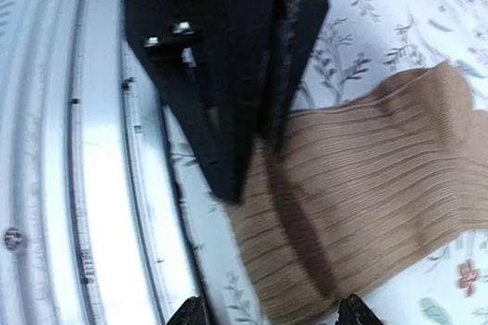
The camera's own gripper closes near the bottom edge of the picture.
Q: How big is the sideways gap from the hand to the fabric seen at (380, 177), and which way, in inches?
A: 1.9 inches to the right.
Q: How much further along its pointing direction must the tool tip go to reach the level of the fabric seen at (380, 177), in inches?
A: Around 2.1 inches.
